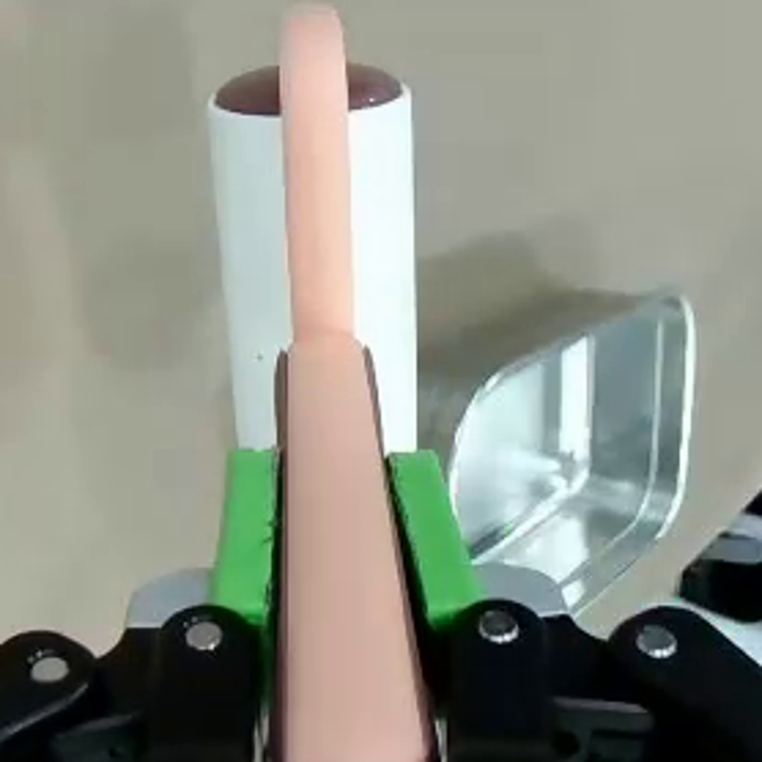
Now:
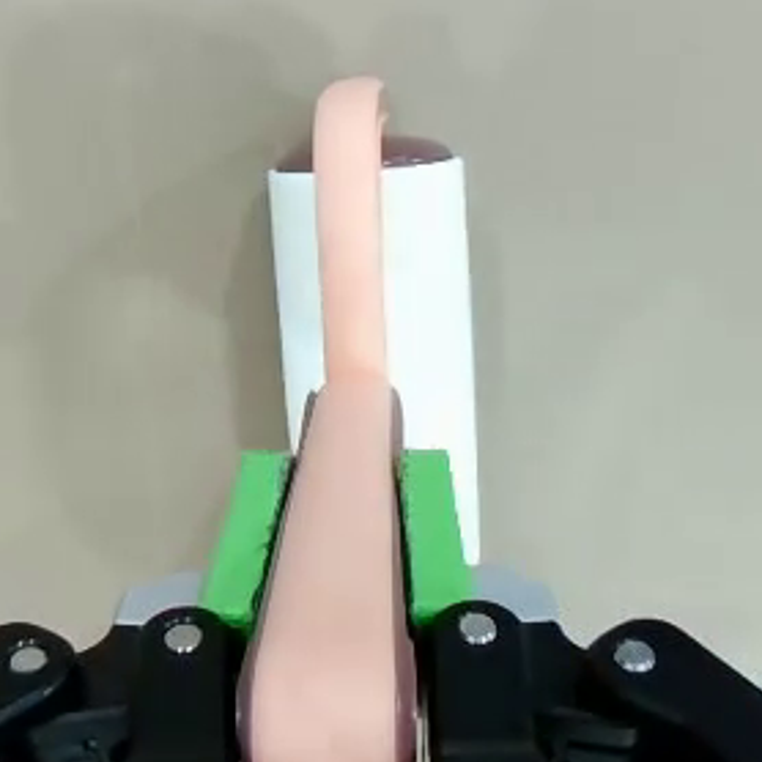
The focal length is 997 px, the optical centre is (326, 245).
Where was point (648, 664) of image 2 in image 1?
on the gripper
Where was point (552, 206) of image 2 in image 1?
out of view
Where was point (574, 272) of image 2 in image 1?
out of view
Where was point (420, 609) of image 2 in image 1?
on the gripper
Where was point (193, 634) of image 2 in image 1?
on the gripper
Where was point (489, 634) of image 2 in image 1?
on the gripper
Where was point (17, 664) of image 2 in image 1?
on the gripper
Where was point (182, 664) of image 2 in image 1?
on the gripper
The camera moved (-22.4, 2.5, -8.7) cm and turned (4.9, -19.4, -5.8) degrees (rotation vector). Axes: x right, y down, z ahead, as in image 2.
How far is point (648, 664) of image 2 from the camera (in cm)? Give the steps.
In image 1: it moves with the camera, so can't triangulate
Depth by eye ≈ 10.8 cm
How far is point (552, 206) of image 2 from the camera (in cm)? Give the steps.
In image 1: out of view, so can't triangulate
Depth by eye ≈ 28.4 cm
